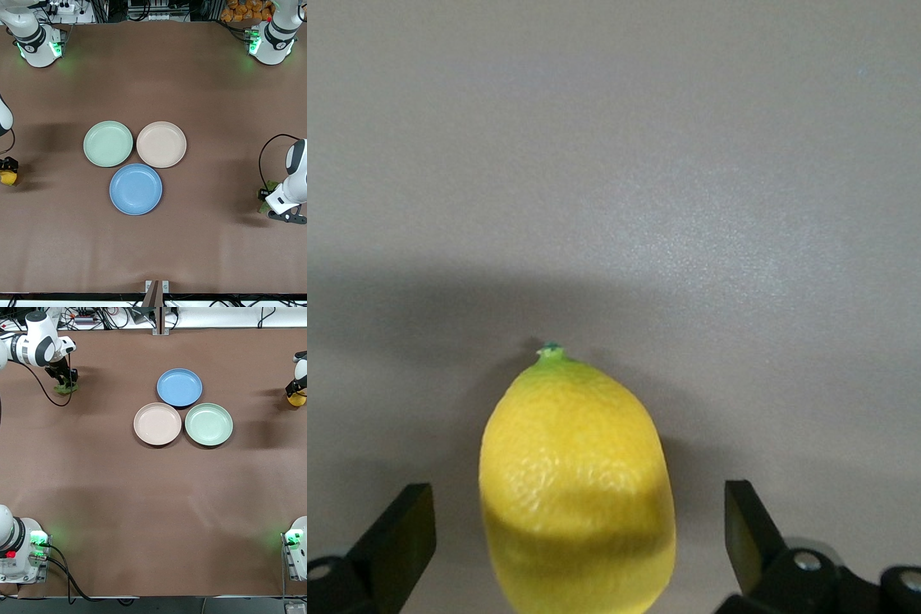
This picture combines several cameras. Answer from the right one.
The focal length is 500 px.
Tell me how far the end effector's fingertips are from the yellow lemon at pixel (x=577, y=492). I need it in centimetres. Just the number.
3.7
